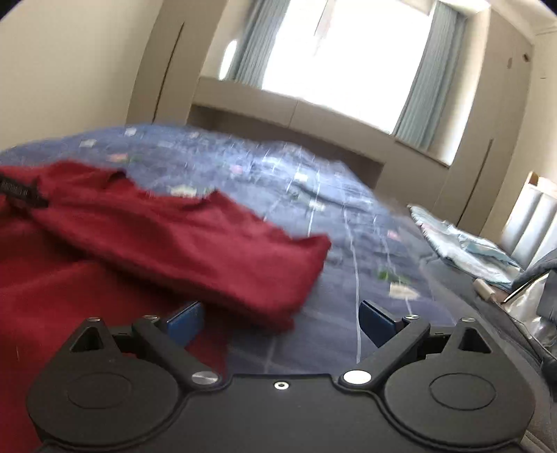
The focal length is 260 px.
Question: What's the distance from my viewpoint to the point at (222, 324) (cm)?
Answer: 17.2

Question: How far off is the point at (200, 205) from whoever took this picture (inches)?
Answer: 13.0

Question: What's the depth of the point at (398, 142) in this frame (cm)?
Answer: 153.8

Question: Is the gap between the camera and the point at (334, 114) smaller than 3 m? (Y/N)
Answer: Y

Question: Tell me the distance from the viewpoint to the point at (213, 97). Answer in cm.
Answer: 154.6

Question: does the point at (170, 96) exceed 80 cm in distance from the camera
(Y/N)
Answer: Y

